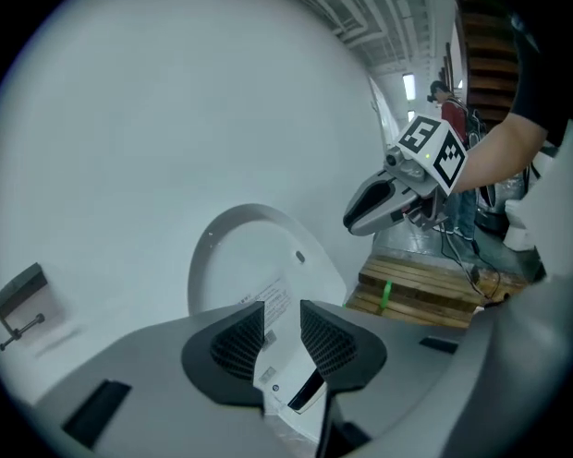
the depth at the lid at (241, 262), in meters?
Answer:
0.283 meters
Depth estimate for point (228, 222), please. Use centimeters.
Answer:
26.4 centimeters
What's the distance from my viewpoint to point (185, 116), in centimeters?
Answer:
23.2 centimeters
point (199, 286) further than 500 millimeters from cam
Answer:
No
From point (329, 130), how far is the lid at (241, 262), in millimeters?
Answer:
730 millimeters
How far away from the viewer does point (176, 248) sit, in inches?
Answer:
10.3 inches
